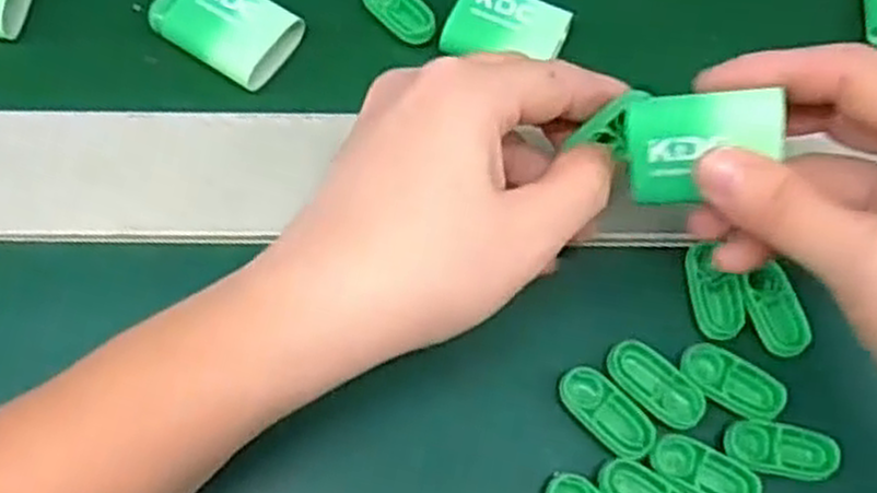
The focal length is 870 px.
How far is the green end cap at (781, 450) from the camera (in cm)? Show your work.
Opposite edges: (722, 441), (841, 459)
Physical size ≈ 3.8 cm
Size in pixels = √((841 − 722)² + (459 − 441)²) = 120 px
Depth = focal length × physical size ÷ size in pixels = 870 × 3.8 ÷ 120 = 27.6 cm
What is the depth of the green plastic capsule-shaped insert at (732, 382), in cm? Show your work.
Opposite edges: (682, 354), (782, 411)
Physical size ≈ 3.7 cm
Size in pixels = √((782 − 682)² + (411 − 354)²) = 115 px
Depth = focal length × physical size ÷ size in pixels = 870 × 3.7 ÷ 115 = 28.0 cm
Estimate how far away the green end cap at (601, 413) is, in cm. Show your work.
Opposite edges: (565, 373), (649, 452)
Physical size ≈ 3.7 cm
Size in pixels = √((649 − 565)² + (452 − 373)²) = 115 px
Depth = focal length × physical size ÷ size in pixels = 870 × 3.7 ÷ 115 = 28.0 cm
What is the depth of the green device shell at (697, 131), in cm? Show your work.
Opposite edges: (622, 153), (785, 140)
Physical size ≈ 4.7 cm
Size in pixels = √((785 − 622)² + (153 − 140)²) = 164 px
Depth = focal length × physical size ÷ size in pixels = 870 × 4.7 ÷ 164 = 24.9 cm
